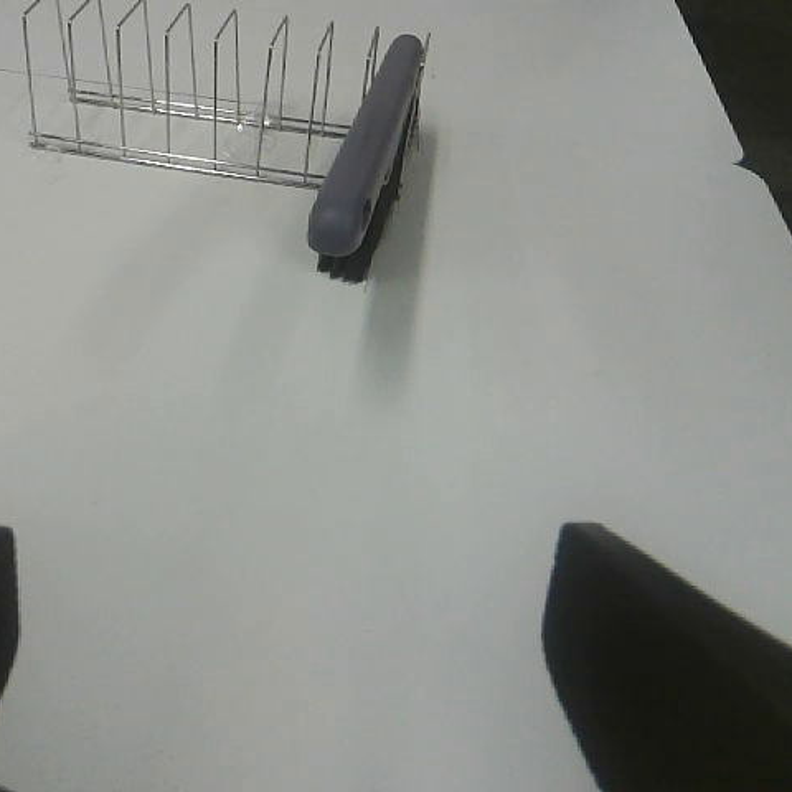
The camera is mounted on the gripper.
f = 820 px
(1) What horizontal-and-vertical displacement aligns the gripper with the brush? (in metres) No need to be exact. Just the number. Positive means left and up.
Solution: [-0.05, 0.02]
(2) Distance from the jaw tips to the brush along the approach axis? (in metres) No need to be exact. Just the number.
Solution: 0.37
